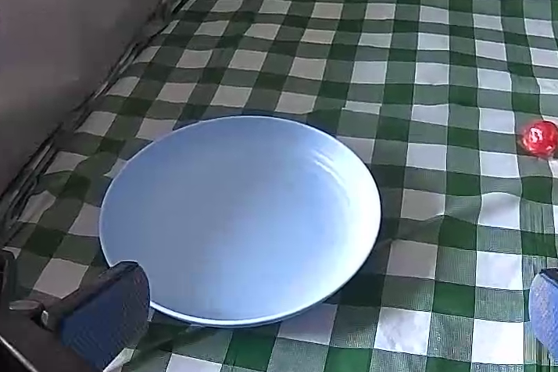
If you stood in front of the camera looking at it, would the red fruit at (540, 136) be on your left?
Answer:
yes
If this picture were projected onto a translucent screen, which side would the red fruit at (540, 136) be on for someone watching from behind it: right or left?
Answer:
left
